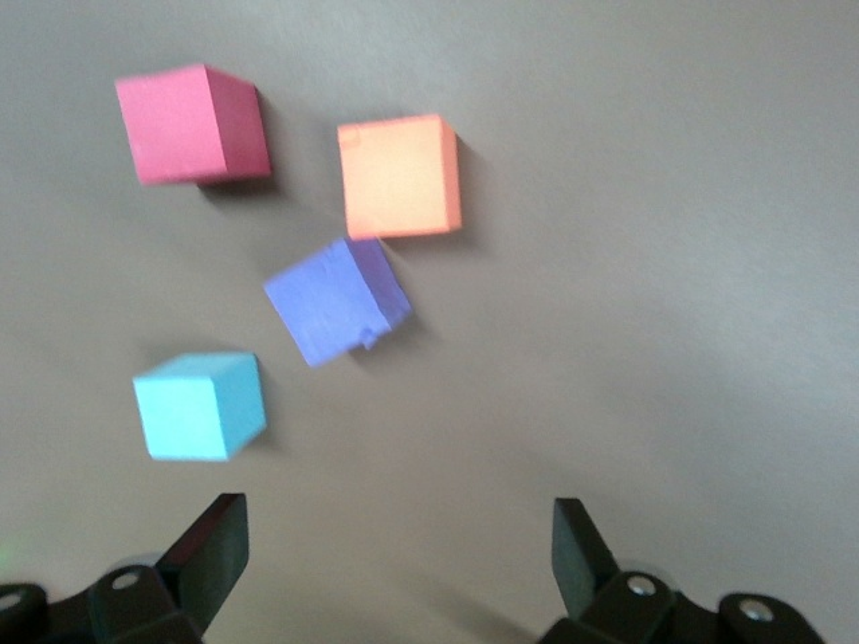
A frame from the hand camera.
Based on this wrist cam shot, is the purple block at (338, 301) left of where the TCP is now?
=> Yes.
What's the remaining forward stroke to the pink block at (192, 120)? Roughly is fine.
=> 16 cm.
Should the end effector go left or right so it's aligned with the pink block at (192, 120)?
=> Left.
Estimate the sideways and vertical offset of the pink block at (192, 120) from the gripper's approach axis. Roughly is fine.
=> Left by 13 cm, then up by 17 cm.
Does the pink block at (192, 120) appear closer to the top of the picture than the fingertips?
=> Yes.
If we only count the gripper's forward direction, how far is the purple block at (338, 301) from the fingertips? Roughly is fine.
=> 16 cm.
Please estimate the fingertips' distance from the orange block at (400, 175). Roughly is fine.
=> 20 cm.
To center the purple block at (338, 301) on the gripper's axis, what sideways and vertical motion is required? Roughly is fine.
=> Left by 5 cm, then up by 6 cm.
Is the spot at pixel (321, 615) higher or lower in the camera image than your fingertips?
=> Lower.
